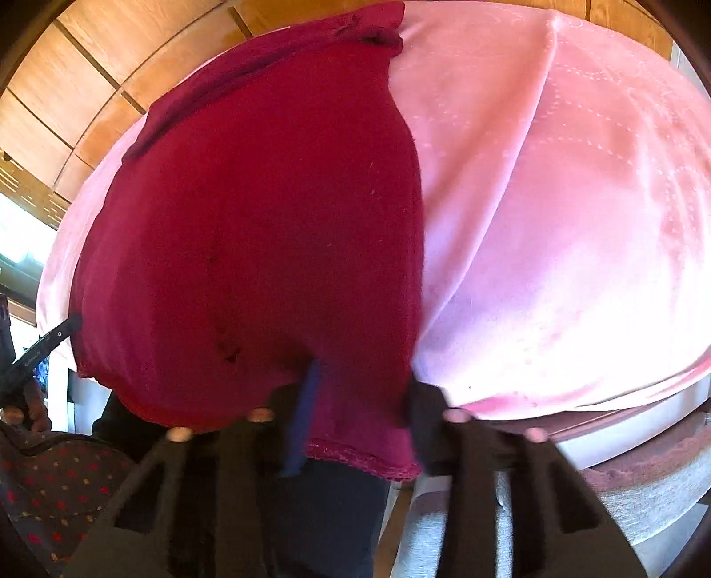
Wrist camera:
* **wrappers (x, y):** wrappers not found
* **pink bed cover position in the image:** (555, 222)
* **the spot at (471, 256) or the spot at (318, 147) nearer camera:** the spot at (471, 256)
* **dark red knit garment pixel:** (266, 222)
